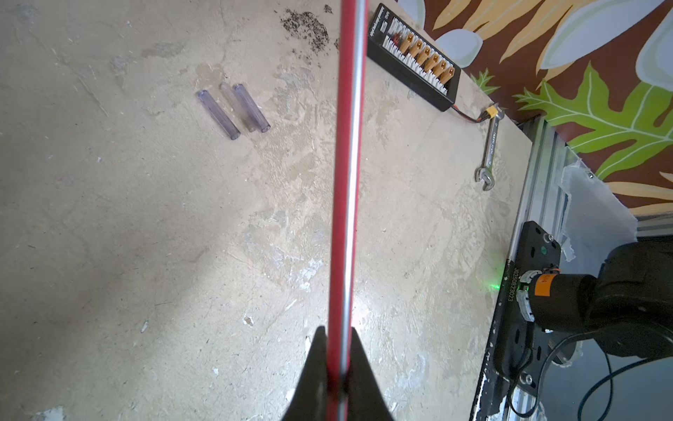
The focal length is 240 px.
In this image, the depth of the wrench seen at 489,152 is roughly 344 millimeters.
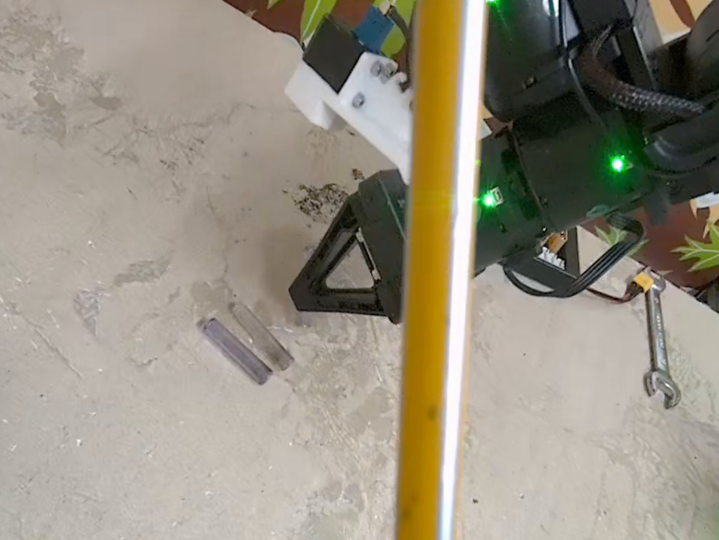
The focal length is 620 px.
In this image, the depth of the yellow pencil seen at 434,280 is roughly 58 millimeters.
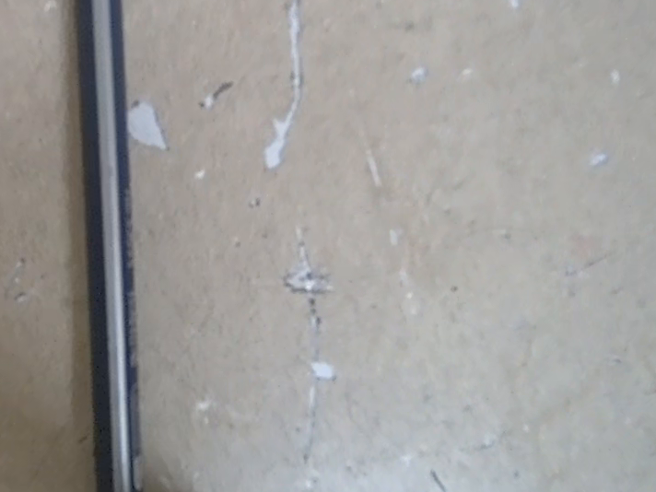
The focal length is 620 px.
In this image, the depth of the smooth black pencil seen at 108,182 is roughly 91 millimeters.
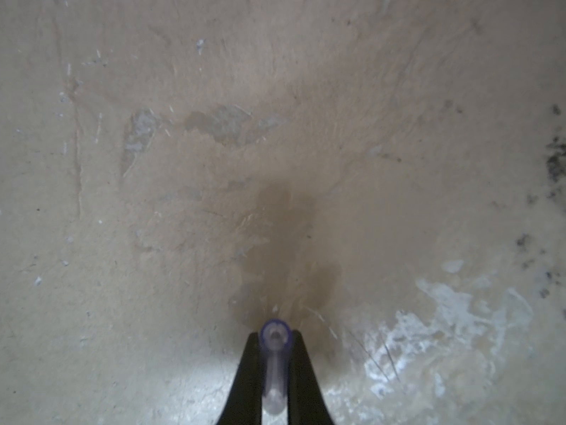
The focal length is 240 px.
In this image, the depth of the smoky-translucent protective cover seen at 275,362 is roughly 92 millimeters.
